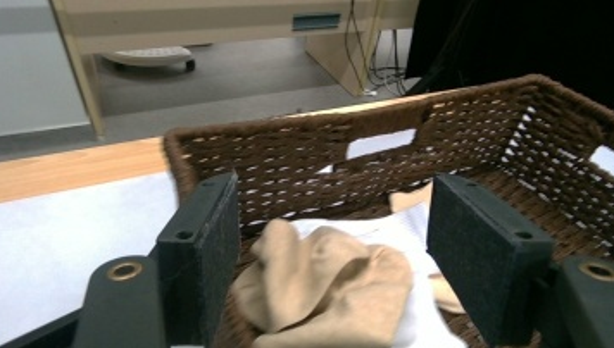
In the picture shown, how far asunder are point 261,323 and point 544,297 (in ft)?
0.682

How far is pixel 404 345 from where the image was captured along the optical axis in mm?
238

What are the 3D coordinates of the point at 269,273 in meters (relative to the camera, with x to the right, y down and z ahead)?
(-0.026, 0.069, 0.260)

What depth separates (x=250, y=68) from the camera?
2018mm

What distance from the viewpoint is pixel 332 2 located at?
5.014ft

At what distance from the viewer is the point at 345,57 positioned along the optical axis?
1852 millimetres

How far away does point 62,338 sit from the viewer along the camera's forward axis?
0.059 metres

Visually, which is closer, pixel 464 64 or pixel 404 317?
pixel 404 317

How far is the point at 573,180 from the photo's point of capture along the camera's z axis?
0.381 meters

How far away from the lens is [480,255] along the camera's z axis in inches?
3.17

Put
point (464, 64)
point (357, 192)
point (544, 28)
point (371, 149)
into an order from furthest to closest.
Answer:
point (464, 64)
point (544, 28)
point (371, 149)
point (357, 192)

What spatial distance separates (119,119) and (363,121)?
1489 mm

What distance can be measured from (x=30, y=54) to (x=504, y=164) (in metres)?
1.372

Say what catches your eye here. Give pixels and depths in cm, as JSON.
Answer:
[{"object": "tan cloth", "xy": [330, 295], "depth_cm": 25.1}]

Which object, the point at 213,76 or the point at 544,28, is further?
the point at 213,76

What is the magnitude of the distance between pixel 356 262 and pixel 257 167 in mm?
106

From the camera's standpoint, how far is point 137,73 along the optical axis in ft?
6.110

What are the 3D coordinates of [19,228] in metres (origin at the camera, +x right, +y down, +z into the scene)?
(-0.257, 0.049, 0.324)
